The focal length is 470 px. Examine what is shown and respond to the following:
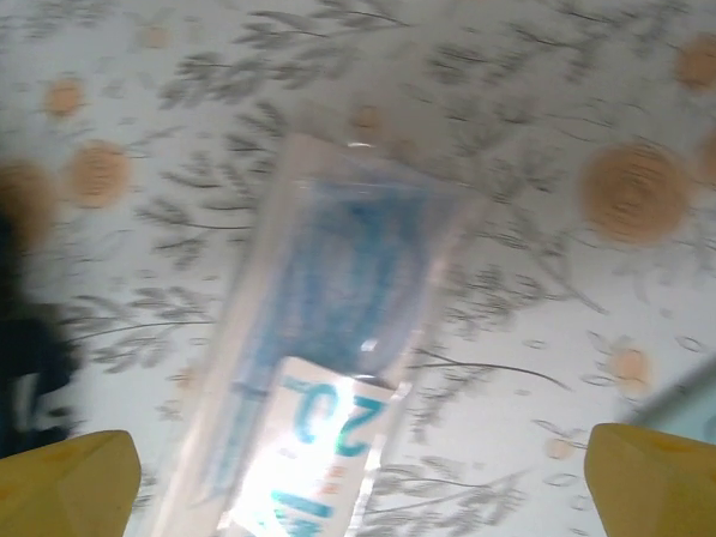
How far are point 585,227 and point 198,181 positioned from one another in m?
0.158

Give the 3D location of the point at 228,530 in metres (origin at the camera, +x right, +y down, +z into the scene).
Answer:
(-0.055, 0.111, 0.195)

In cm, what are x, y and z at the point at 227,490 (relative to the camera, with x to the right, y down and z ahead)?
(-5.5, 9.3, 19.4)

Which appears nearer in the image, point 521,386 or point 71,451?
point 71,451

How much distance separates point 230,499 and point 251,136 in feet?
0.500

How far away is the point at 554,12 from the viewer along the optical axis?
0.599 feet

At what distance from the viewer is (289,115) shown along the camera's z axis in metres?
0.194

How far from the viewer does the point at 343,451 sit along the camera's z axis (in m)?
0.187

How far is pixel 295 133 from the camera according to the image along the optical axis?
0.635ft

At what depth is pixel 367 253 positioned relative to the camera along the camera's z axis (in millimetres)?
189

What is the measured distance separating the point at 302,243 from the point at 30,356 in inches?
5.19

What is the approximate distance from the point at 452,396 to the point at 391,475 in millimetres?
41

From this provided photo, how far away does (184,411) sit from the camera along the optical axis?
0.198m

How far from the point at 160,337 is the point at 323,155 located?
0.341 feet

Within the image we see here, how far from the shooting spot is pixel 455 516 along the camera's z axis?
186mm

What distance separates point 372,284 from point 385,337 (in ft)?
0.072

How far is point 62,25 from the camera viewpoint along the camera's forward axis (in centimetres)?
20.5

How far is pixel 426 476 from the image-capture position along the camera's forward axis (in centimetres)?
18.7

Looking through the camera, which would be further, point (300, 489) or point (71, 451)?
point (300, 489)

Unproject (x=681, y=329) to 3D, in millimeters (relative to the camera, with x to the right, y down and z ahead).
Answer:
(123, 23, 177)

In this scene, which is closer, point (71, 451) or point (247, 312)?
point (71, 451)
